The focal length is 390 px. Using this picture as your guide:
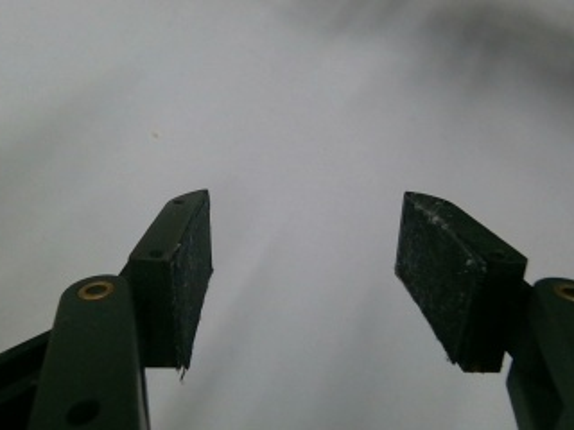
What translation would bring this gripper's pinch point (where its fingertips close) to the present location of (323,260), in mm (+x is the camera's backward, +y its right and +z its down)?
(-82, 14, 21)

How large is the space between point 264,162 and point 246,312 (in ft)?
0.26

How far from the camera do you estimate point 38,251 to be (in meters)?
0.16

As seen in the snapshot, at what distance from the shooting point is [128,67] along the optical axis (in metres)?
0.21

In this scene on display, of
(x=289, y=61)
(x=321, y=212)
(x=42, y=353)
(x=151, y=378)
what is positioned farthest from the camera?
(x=289, y=61)

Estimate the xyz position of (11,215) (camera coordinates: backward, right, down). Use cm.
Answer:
(-16.2, -12.0, 0.0)

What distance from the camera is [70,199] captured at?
17.2 centimetres

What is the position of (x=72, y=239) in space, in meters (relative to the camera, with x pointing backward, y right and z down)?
(-0.165, -0.094, 0.011)

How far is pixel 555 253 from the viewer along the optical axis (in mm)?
237

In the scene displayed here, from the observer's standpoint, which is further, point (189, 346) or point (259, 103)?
point (259, 103)

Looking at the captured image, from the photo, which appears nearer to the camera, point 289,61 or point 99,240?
point 99,240

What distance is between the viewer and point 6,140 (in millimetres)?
176

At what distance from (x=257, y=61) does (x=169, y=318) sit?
20.1cm

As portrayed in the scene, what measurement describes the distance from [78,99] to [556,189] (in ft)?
0.96

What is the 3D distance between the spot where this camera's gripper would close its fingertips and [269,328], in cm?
7.8

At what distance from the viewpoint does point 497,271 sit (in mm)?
73

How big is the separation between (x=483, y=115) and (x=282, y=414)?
23.1 cm

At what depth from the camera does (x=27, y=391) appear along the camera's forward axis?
0.195ft

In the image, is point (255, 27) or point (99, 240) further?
point (255, 27)

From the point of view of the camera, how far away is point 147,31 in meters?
0.23

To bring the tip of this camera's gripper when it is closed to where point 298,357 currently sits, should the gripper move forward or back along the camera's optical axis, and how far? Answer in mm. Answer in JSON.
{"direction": "forward", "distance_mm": 58}

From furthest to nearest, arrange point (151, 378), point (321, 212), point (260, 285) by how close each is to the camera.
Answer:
1. point (321, 212)
2. point (260, 285)
3. point (151, 378)

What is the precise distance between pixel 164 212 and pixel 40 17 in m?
0.20

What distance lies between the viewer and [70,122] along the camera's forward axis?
0.19m

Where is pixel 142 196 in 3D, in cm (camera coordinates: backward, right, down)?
(-18.2, -6.9, -0.9)

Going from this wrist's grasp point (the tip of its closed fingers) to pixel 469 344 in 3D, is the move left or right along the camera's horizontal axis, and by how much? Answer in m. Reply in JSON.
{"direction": "right", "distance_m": 0.032}

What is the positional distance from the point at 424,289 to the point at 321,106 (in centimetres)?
16.5
